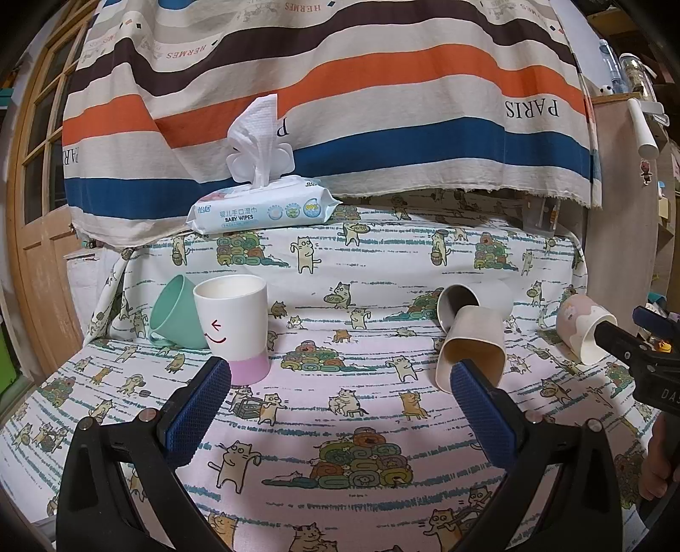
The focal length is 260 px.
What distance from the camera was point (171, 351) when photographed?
30.6cm

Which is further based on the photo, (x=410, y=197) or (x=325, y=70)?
(x=410, y=197)

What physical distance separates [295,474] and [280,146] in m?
0.399

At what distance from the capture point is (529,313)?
0.412 metres

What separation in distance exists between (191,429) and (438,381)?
0.783ft

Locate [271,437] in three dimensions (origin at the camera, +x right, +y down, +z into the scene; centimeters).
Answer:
(-5.7, 13.1, 19.0)

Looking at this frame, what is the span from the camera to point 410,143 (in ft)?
1.181

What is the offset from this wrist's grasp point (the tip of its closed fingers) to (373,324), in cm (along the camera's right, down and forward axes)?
(5.5, 2.8, 26.6)

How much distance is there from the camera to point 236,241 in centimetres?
35.1

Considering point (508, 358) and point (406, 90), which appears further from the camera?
point (406, 90)

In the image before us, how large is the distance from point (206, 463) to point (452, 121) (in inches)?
19.49

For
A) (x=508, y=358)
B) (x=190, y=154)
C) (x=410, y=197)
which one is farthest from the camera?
(x=410, y=197)

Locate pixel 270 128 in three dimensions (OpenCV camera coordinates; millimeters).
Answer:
(-94, -216, 309)

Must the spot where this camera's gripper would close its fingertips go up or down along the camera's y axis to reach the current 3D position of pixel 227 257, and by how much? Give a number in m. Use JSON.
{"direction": "up", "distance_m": 0.072}

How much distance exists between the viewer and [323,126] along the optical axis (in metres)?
0.366

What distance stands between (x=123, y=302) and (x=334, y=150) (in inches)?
16.70

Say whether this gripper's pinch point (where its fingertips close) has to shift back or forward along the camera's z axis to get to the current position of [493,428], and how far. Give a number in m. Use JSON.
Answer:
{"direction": "back", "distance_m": 0.067}

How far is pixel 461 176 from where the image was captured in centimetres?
32.4

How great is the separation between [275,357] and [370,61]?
0.462 metres

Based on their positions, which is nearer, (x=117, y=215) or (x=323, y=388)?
(x=323, y=388)

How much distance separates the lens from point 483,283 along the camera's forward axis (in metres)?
0.346

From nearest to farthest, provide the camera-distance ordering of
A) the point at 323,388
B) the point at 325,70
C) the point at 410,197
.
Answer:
the point at 323,388, the point at 325,70, the point at 410,197

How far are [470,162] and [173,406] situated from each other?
40.4 cm

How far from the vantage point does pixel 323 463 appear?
166 mm

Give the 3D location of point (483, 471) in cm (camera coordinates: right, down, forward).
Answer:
(11.3, 14.7, 14.0)

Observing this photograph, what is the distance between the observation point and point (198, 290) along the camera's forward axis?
0.245m

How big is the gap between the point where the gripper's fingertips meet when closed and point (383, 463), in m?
0.116
